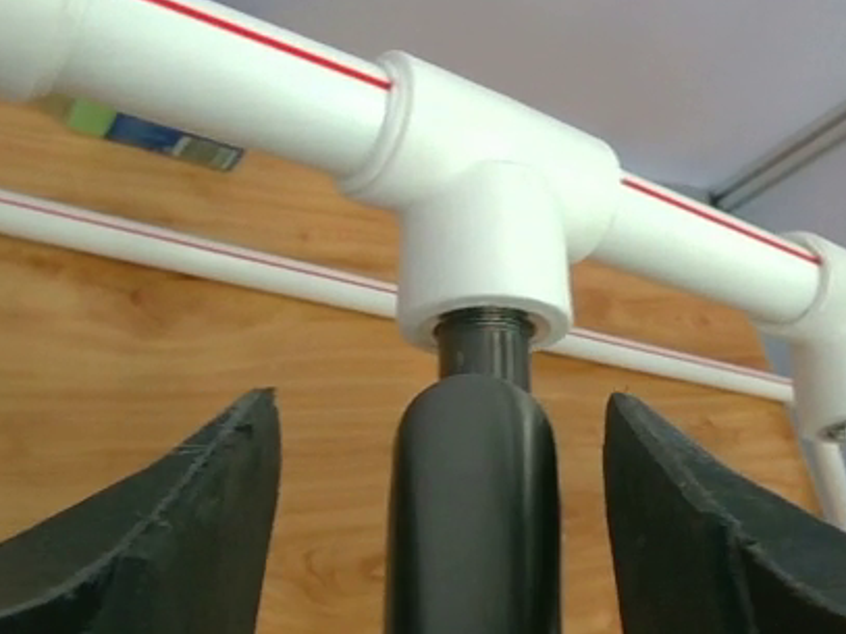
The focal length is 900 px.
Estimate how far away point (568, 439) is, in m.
0.74
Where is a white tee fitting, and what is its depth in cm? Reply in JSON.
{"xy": [495, 179], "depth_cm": 18.9}
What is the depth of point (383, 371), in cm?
66.0
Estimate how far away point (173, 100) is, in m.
0.16
